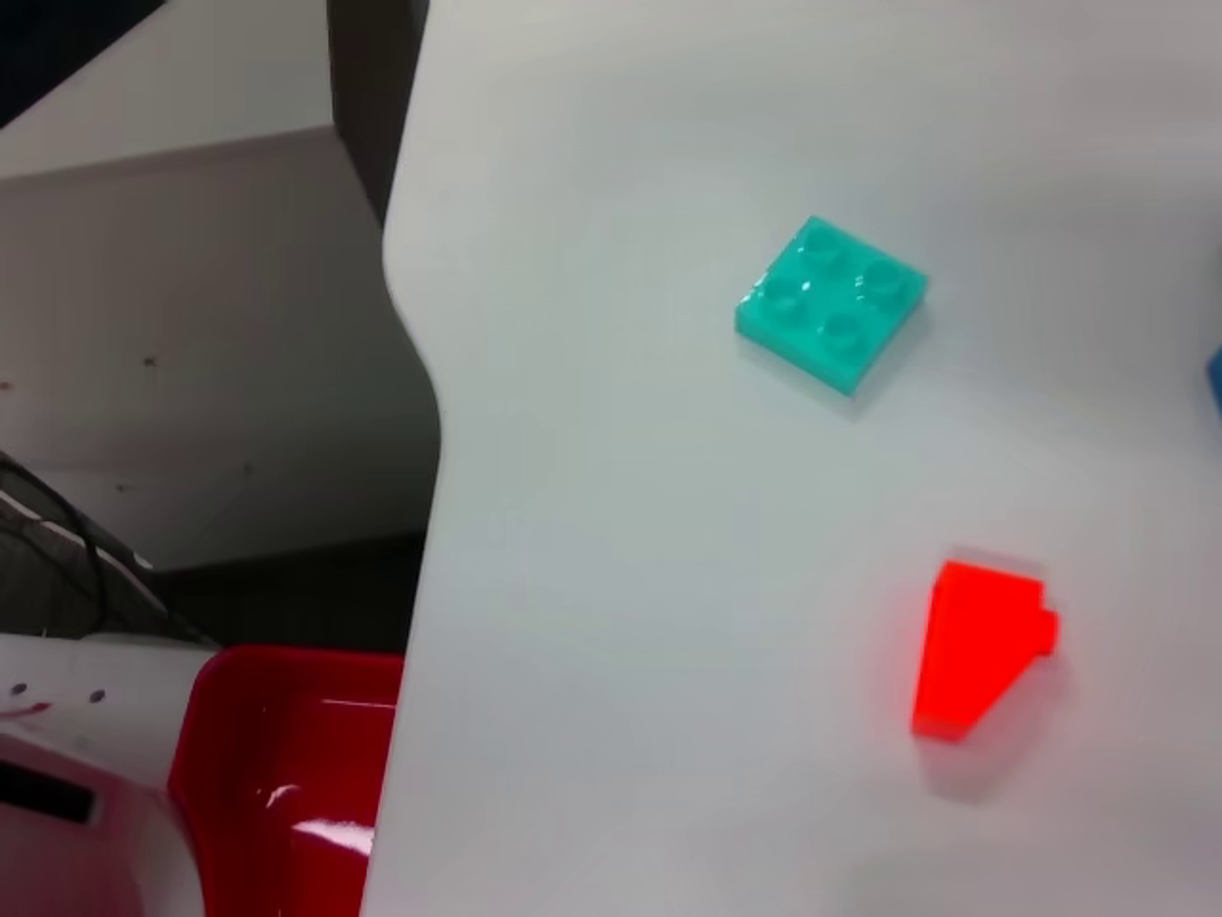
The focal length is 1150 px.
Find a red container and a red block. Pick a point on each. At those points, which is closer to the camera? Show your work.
Red container: at (289, 763), depth: about 72.4 cm
Red block: at (980, 650), depth: about 21.7 cm
Depths: 21.7 < 72.4
Answer: red block
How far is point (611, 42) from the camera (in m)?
0.304
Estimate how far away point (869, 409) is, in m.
0.254
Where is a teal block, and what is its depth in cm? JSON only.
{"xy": [831, 300], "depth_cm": 25.5}
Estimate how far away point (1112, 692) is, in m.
0.225
